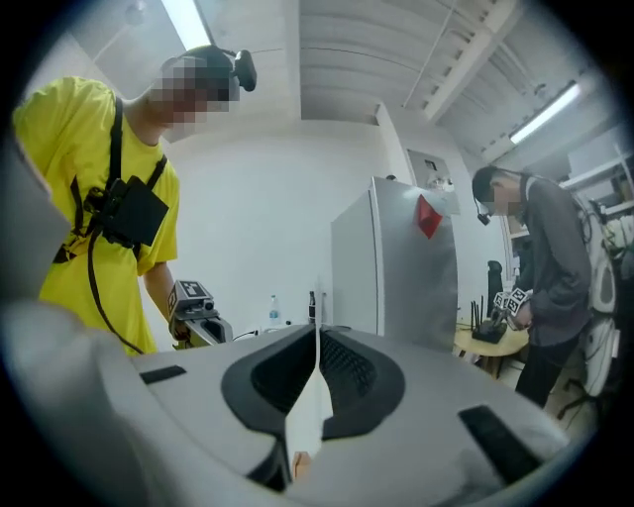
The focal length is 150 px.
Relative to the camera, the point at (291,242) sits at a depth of 43.2 in.
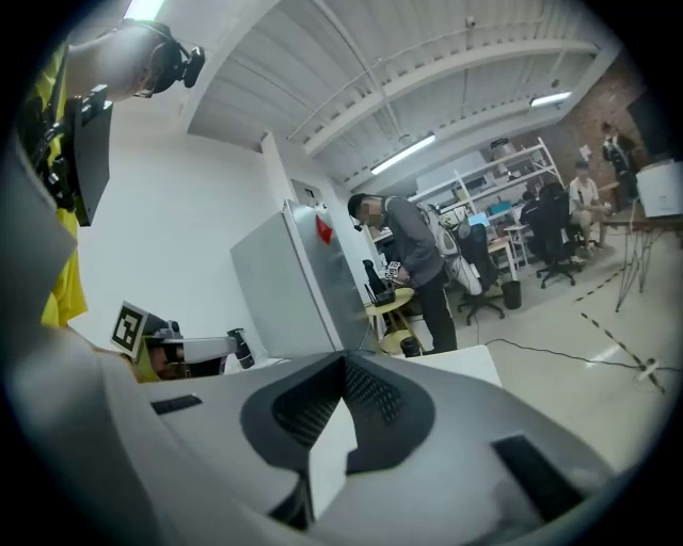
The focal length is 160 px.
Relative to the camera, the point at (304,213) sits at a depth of 32.0 in.
